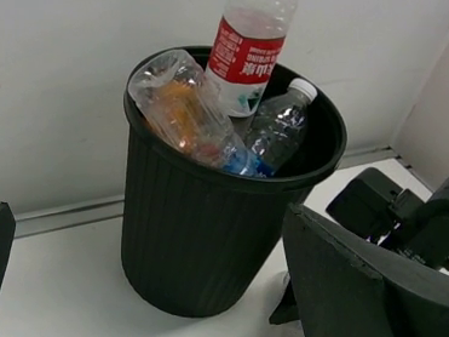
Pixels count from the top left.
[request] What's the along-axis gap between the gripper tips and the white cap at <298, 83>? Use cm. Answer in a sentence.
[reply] Only counting the approach direction, the white cap at <298, 83> is forward of the fingertip plane by 33 cm.
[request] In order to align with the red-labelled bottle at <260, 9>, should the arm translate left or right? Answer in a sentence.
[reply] Measured against the claw, the red-labelled bottle at <260, 9> lies right.
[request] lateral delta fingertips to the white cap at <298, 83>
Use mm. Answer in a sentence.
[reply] The lateral offset of the white cap at <298, 83> from the gripper fingertips is 161 mm right.
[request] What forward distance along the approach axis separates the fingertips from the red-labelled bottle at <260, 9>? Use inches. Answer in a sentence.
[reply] The along-axis distance from the fingertips to the red-labelled bottle at <260, 9> works out to 11 in.
